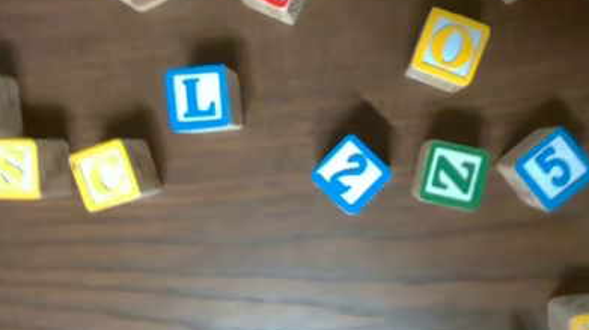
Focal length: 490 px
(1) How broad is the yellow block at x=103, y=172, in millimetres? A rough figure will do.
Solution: 30
